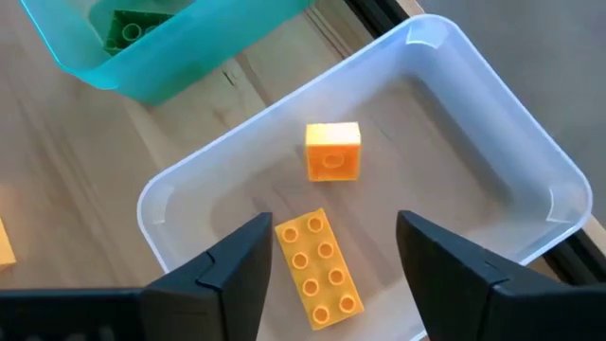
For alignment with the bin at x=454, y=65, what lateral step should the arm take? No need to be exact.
right 0.08 metres

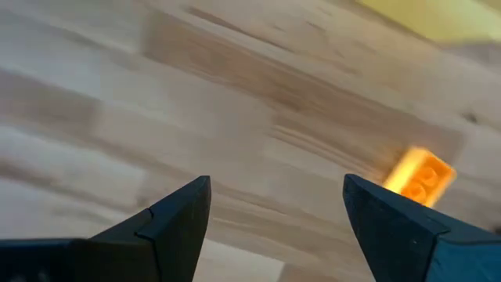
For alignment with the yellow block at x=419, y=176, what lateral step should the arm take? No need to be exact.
right 0.12 metres

